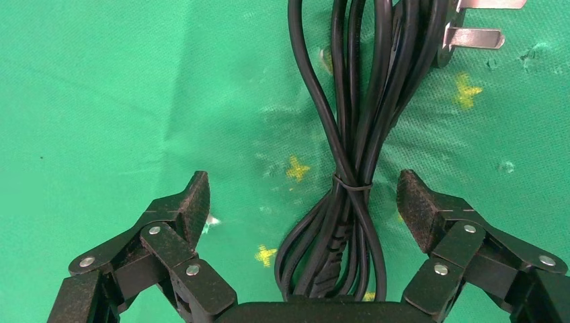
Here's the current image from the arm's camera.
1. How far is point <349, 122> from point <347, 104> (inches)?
It's about 0.3 in.
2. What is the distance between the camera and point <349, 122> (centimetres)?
12.9 cm or so.
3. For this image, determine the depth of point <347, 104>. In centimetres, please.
Approximately 12.8 cm.
